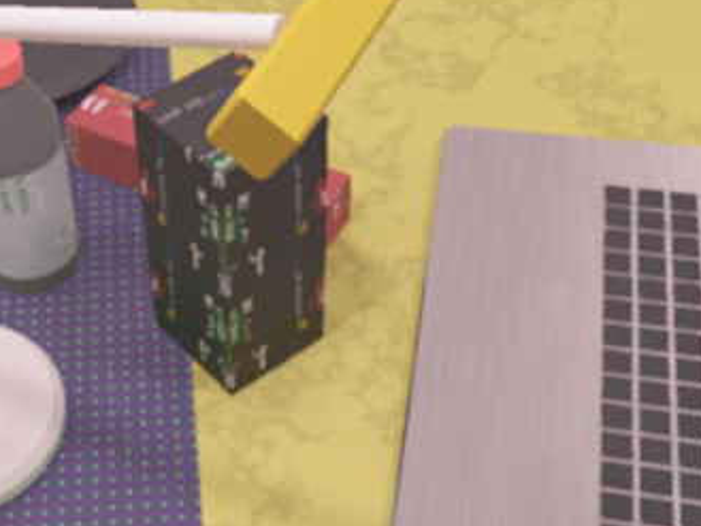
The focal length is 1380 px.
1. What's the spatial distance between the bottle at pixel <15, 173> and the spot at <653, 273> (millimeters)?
368 mm
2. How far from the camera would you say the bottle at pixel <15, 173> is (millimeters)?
744 mm
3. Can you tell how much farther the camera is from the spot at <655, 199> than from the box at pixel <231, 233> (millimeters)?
190 mm
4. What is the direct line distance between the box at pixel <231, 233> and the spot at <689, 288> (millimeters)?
286 mm
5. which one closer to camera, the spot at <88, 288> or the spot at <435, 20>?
the spot at <88, 288>
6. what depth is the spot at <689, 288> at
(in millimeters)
817 mm
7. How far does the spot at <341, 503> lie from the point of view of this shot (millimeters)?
722 mm
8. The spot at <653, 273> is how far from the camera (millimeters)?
825 mm
